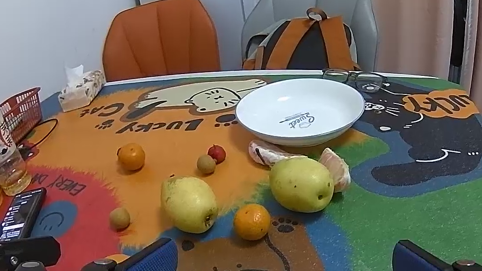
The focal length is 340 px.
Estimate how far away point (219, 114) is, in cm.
61.4
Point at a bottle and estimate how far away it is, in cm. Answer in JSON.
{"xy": [11, 169], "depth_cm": 45.4}
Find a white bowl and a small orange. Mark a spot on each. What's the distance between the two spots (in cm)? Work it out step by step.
White bowl: pixel (294, 111), depth ≈ 57.7 cm
Small orange: pixel (251, 220), depth ≈ 34.6 cm
Difference in the image plane ≈ 15.5 cm
Depth difference = 57.7 - 34.6 = 23.1 cm
Straight-line distance = √(difference in the image plane² + depth difference²) = √(15.5² + 23.1²) = 27.8 cm
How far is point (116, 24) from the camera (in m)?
1.183
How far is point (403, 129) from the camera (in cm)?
51.5
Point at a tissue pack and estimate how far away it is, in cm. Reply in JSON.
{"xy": [83, 87], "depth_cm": 73.7}
